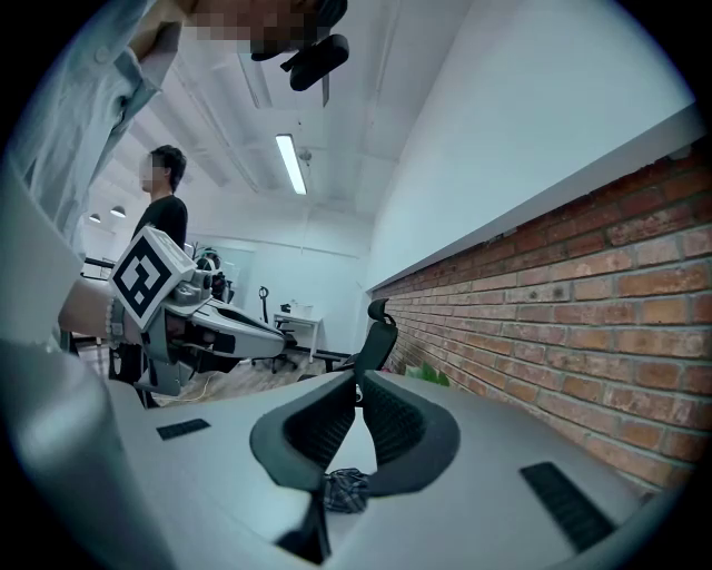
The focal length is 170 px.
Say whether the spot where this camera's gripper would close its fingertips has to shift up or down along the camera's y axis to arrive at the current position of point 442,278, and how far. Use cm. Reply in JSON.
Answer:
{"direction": "up", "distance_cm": 9.6}

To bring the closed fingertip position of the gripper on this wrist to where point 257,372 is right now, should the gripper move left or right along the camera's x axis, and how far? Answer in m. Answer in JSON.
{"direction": "left", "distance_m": 1.493}

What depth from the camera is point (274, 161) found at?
2.671m

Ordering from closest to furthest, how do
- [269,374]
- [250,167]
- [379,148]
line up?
[379,148], [269,374], [250,167]

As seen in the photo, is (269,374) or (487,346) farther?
(269,374)

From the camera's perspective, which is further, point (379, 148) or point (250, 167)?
point (250, 167)

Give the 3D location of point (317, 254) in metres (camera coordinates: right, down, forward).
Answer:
(-0.912, -0.729, 3.797)

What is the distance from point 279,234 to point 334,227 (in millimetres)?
1330

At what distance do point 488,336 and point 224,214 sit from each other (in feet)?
18.149

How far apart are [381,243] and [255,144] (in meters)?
2.892

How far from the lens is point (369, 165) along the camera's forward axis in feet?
7.660

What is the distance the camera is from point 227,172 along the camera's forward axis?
300.9 centimetres

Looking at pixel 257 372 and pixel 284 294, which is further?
pixel 284 294

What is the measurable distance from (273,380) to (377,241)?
2831 millimetres

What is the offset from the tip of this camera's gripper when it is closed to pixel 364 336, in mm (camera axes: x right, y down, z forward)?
(173, 1091, 3569)

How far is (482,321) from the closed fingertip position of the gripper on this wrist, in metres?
0.729

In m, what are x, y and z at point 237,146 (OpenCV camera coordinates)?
(-2.223, -2.599, 2.184)

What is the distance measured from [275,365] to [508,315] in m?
3.117

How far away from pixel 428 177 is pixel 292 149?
1957 mm

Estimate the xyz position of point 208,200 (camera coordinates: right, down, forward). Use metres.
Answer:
(-4.229, -2.423, 3.552)

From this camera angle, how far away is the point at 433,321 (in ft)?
3.280

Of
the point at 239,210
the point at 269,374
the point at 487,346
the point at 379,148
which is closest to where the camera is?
the point at 487,346

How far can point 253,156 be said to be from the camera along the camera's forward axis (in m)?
2.488

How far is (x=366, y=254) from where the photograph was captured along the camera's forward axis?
12.807ft

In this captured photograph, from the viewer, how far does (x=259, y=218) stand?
371.1 centimetres

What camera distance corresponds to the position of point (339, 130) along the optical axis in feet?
5.848

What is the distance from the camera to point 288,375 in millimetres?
2346
